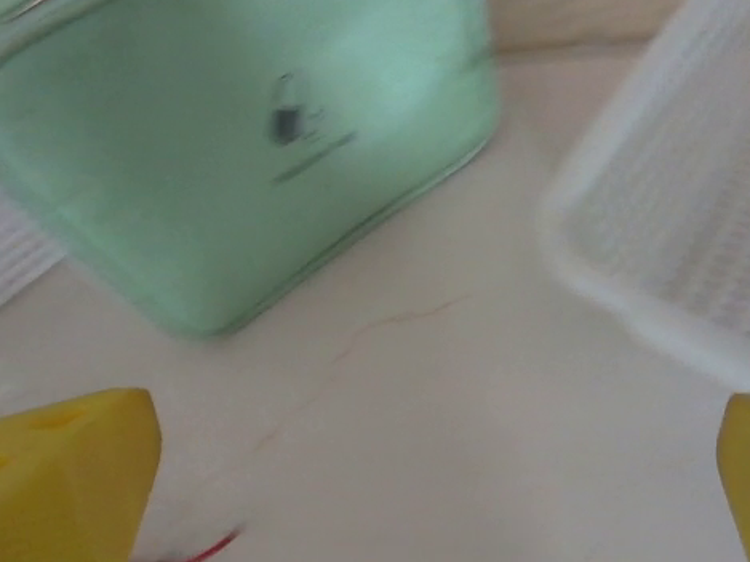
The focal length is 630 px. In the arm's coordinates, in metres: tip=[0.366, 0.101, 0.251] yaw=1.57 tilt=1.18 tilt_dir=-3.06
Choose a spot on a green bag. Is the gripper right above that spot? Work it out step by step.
Green bag: at (243, 85)
Where the gripper would land: below the picture
Error right in the picture ≈ -0.113 m
Error up in the picture ≈ 0.203 m
Picture right, in the arm's axes = (cos(yaw), sin(yaw)) = (cos(1.57), sin(1.57)) = (0.001, 1.000)
Picture up, in the arm's axes = (-sin(yaw), cos(yaw)) = (-1.000, 0.001)
Move = error right × picture right + error up × picture up = -0.113 × (0.001, 1.000) + 0.203 × (-1.000, 0.001) = (-0.203, -0.113) m
New position = tip + move = (0.366, 0.101) + (-0.203, -0.113) = (0.163, -0.012) m
Distance to move = √((-0.203)² + (-0.113)²) = 0.232 m
Lined up (within 0.02 m)? 0.232 ≥ 0.02, so no
